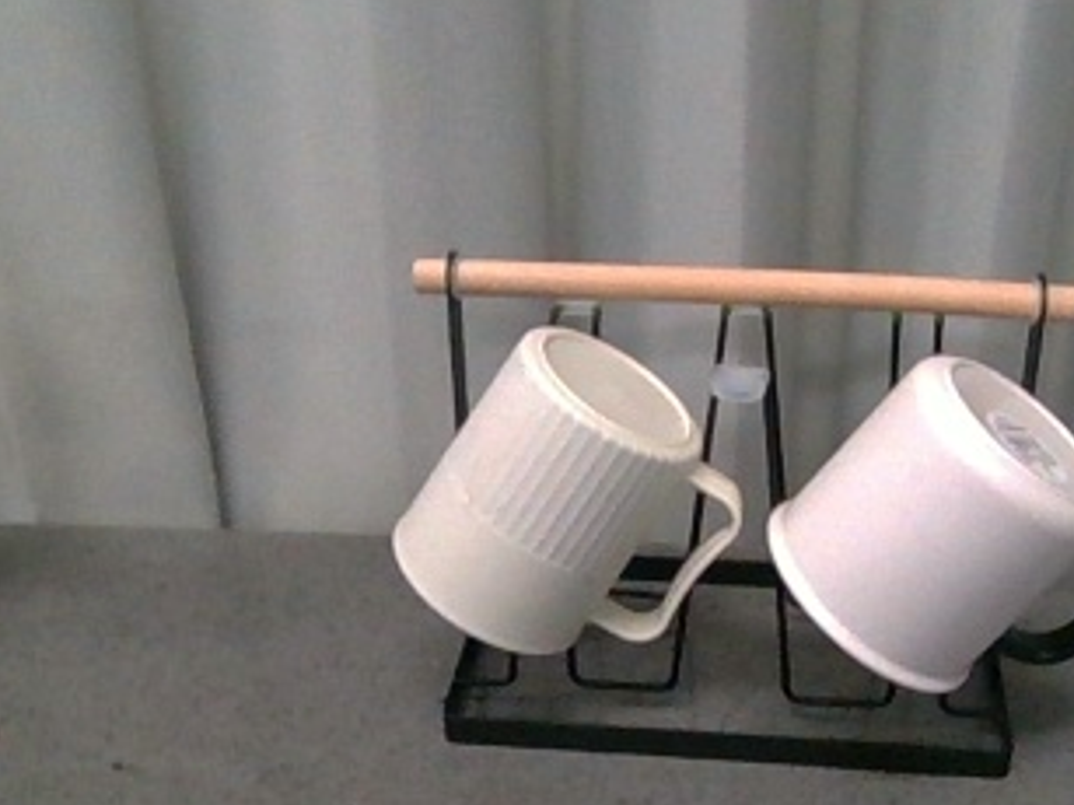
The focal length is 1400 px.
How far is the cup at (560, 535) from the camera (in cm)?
51.3
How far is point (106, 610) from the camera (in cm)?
64.5
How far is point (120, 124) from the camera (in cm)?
60.1
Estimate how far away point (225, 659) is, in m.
0.611
